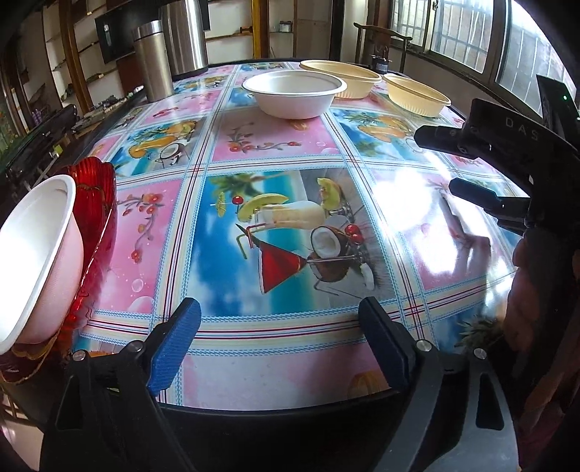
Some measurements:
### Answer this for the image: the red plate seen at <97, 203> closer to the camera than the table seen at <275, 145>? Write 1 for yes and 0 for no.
1

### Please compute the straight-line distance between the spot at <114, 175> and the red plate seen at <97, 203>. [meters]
0.037 meters

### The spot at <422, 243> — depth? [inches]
5.6 inches

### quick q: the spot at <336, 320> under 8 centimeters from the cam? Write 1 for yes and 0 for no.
0

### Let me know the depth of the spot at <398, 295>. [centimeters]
12.0 centimeters

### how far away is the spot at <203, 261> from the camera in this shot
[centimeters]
13.5 centimeters

